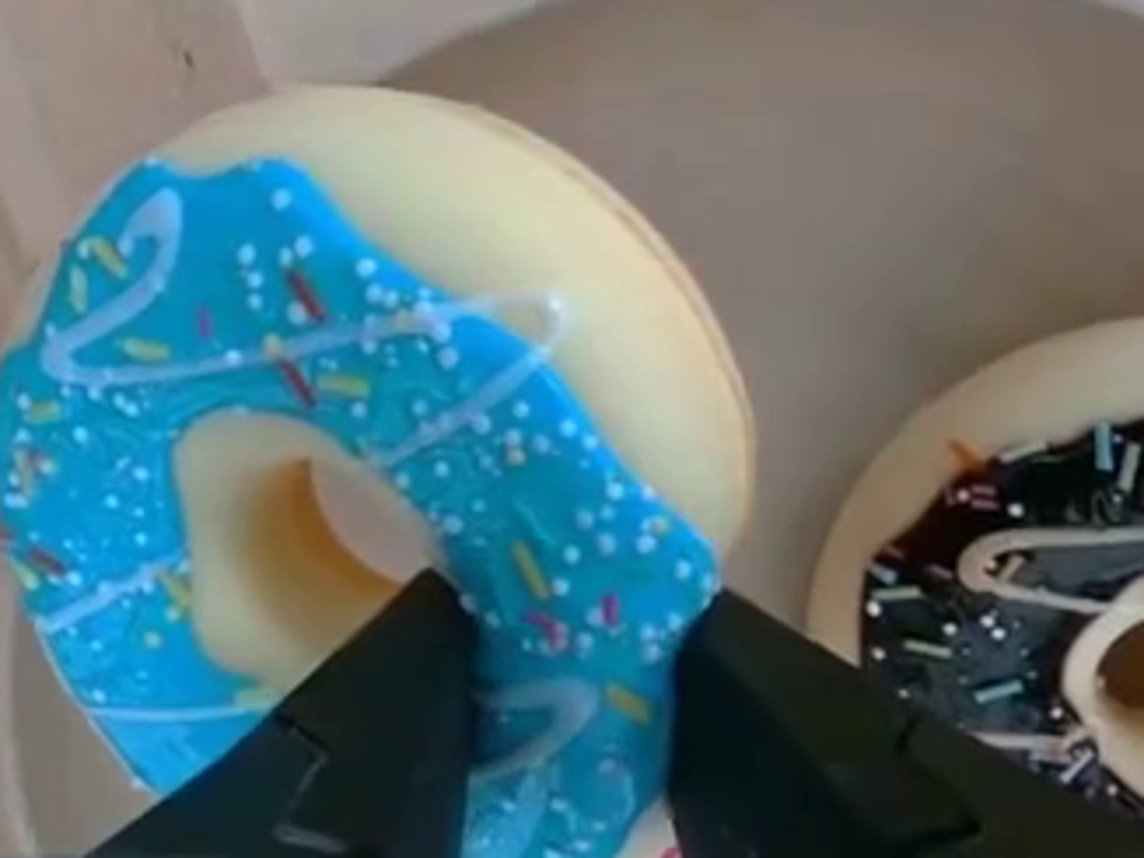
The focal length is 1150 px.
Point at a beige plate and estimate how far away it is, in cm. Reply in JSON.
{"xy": [942, 141], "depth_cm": 14.2}
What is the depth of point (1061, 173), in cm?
14.2
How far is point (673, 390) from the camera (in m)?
0.091
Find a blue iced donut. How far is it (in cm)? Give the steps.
Location: (236, 306)
Endpoints: (19, 342), (708, 596)
Size in pixels = √((708 − 19)² + (596 − 342)²) = 734 px
Physical size ≈ 6.6 cm
Distance = focal length × physical size ÷ size in pixels = 1150 × 6.6 ÷ 734 = 10.3 cm
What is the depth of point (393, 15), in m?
0.152
